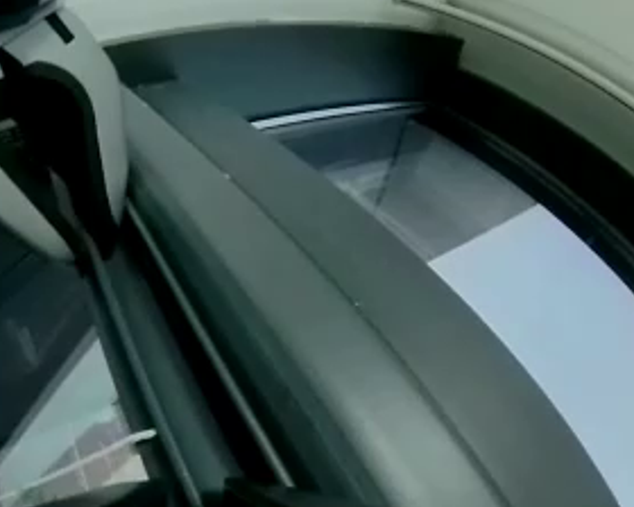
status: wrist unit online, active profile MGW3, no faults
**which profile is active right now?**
the active profile is MGW3.

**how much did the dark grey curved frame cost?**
can't tell from the photo

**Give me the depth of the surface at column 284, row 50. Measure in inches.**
18.5 inches

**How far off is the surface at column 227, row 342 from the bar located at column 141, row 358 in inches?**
1.3 inches

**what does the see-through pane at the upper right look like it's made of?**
glass or clear plastic

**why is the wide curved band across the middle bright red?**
it isn't red, it's a dark greenish grey.

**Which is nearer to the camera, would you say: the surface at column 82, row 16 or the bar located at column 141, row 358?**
The bar located at column 141, row 358

